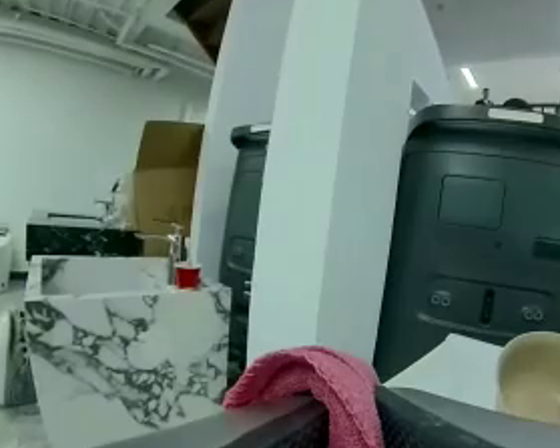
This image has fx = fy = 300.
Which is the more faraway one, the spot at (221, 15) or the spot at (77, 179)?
the spot at (77, 179)

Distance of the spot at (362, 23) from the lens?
0.55 metres

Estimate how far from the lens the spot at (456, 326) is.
0.64 metres

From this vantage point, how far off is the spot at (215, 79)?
1.52 metres

